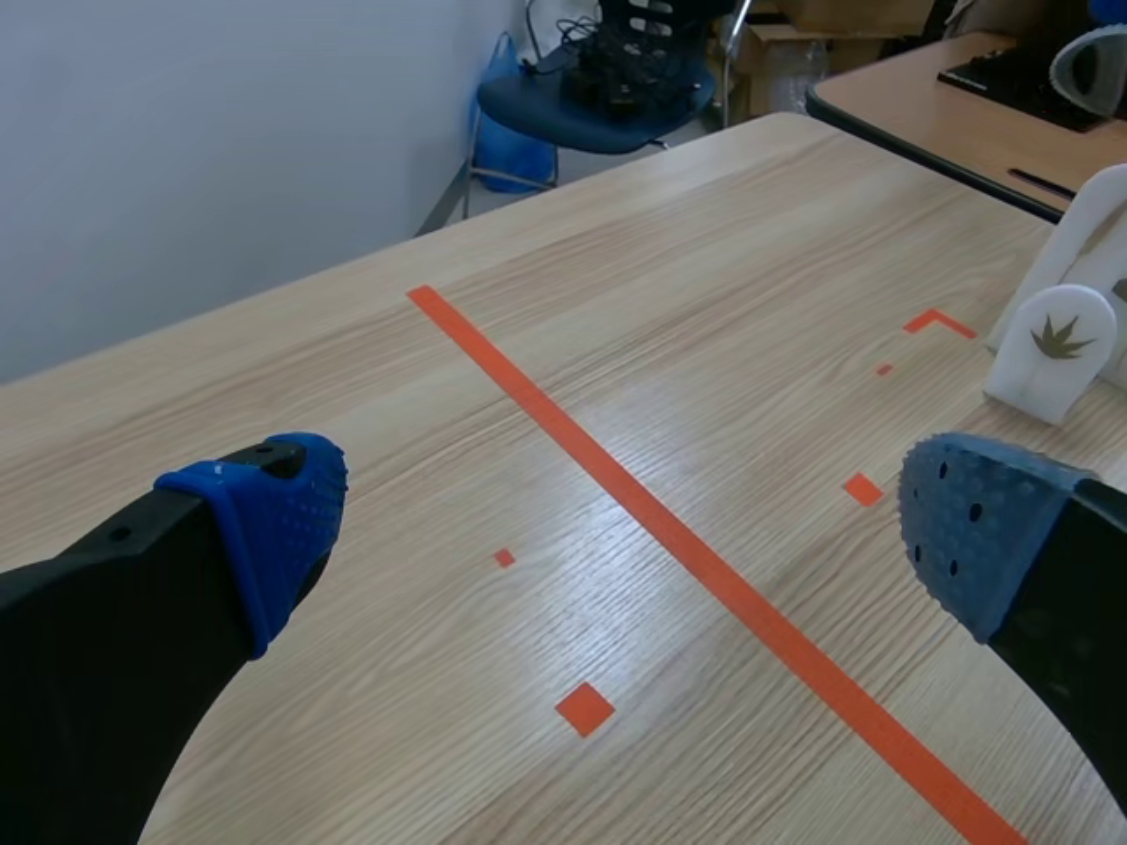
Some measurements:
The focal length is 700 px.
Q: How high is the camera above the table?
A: Around 32.0 centimetres.
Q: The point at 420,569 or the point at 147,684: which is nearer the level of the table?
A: The point at 420,569.
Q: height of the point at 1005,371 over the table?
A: Around 1.8 centimetres.
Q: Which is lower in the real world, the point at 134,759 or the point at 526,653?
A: The point at 526,653.
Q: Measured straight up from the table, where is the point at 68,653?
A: Around 25.6 centimetres.
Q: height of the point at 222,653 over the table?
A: Around 23.4 centimetres.
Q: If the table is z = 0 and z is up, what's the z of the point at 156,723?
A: Around 24.0 centimetres.
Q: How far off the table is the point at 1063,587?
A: Around 25.3 centimetres.
